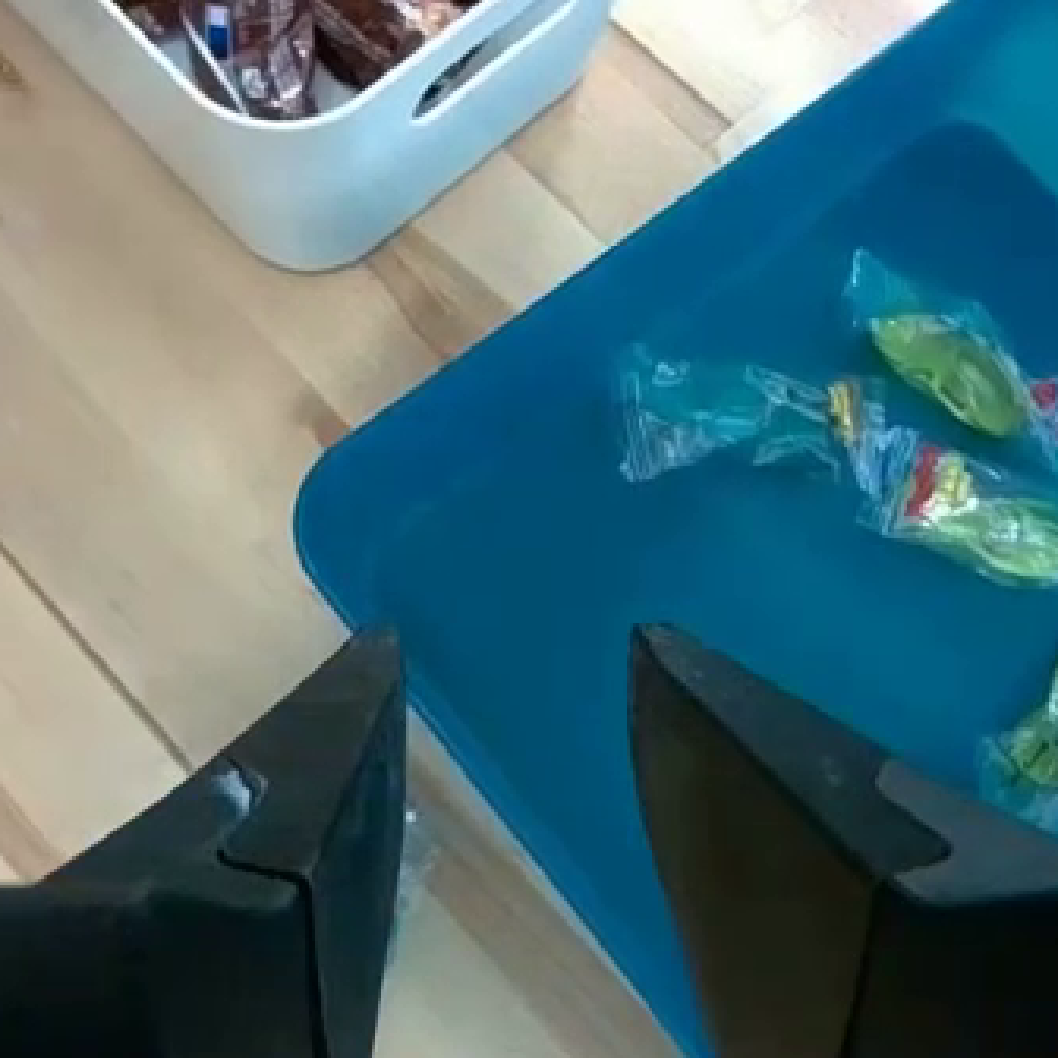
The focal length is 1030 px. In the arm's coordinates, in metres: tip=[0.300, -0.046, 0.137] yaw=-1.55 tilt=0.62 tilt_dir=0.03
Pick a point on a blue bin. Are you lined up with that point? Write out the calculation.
Blue bin: at (483, 543)
Going straight down, the gripper lands at: (492, 733)
Error right in the image ≈ -0.002 m
Error up in the image ≈ 0.047 m
Image right, in the arm's axes = (cos(yaw), sin(yaw)) = (cos(-1.55), sin(-1.55)) = (0.021, -1.000)
Image up, in the arm's axes = (-sin(yaw), cos(yaw)) = (1.000, 0.021)
Move = error right × image right + error up × image up = -0.002 × (0.021, -1.000) + 0.047 × (1.000, 0.021) = (0.047, 0.003) m
Target = tip + move = (0.300, -0.046) + (0.047, 0.003) = (0.347, -0.043) m
Distance to move = √(0.047² + 0.003²) = 0.047 m
Lined up (within 0.02 m)? 0.047 ≥ 0.02, so no
